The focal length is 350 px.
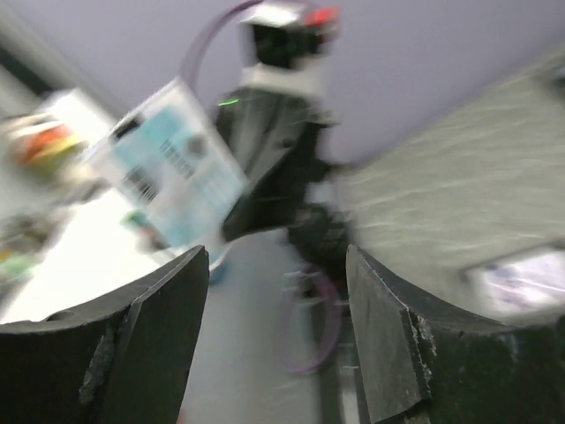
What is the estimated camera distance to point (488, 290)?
42.2 cm

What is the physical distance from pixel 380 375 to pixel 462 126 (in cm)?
64.8

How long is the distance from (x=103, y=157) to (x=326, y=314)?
1.527ft

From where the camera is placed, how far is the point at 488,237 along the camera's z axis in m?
0.47

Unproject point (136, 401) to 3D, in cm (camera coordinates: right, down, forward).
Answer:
(-3.6, 4.5, 8.0)

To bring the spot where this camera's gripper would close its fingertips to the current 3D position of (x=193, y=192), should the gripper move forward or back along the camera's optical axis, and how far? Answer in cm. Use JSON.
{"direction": "forward", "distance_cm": 4.0}

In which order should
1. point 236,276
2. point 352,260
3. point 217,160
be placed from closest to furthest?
point 352,260, point 217,160, point 236,276

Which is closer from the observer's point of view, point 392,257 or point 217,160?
point 217,160

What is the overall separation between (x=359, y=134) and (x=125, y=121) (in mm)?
661

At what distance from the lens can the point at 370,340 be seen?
103 millimetres

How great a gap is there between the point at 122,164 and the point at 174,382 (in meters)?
0.11

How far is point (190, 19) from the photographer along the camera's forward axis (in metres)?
0.57

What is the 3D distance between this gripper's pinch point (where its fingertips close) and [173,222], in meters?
0.07

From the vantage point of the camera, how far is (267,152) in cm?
23.5

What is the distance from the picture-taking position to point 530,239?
1.401 feet

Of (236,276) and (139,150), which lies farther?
(236,276)

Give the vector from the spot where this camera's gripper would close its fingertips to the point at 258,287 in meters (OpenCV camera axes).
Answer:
(-0.059, 0.142, 0.574)

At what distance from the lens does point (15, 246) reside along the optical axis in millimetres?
1778

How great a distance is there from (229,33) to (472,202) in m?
0.48

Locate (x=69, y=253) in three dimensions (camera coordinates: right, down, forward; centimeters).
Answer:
(-83.3, 16.5, 130.2)

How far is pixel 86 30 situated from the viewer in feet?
1.89

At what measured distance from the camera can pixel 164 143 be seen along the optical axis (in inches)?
6.81

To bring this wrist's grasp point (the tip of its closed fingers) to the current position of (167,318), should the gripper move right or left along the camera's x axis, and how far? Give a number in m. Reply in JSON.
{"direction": "left", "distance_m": 0.029}

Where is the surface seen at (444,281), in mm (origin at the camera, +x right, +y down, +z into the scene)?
(210, 96, 468)

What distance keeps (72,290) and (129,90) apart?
0.85 metres

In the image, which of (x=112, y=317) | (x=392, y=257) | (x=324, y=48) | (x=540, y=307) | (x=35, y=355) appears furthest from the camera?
(x=392, y=257)

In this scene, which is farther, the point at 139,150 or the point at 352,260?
the point at 139,150
